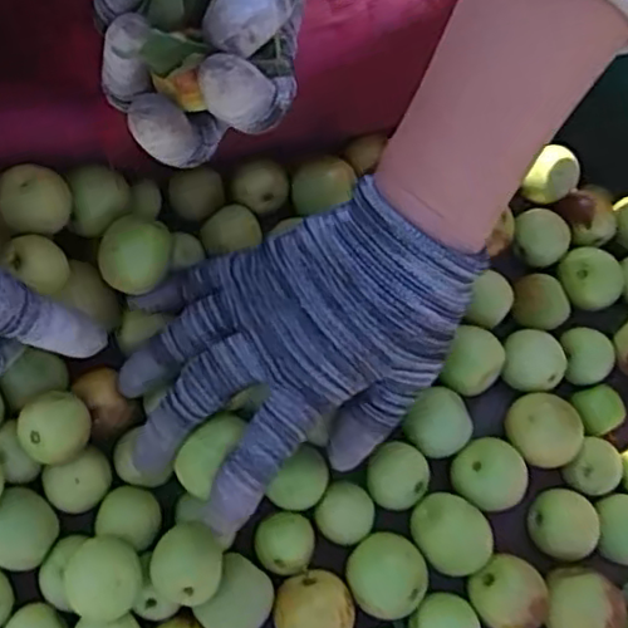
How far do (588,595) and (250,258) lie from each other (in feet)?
0.71

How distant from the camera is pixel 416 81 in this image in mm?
396

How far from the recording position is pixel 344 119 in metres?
0.41

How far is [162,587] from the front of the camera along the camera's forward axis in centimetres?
33.5

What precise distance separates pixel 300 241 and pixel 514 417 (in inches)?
5.70

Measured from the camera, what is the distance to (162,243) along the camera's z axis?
35.1 cm

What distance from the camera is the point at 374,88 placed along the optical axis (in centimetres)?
40.0

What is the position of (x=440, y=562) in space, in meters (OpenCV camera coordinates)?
(0.056, 0.114, 0.380)

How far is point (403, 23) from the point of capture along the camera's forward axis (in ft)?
1.22

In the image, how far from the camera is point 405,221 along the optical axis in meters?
0.32

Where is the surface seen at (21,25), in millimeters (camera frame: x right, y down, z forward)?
(-149, -148, 368)

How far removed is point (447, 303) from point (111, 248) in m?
0.15

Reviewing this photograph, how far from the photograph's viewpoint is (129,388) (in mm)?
353

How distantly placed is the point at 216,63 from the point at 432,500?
236 mm

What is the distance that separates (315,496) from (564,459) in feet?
0.40

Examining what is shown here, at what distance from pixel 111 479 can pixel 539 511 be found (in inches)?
8.21

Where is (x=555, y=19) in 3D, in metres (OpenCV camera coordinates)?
(0.090, -0.113, 0.299)

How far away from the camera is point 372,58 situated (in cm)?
38.5
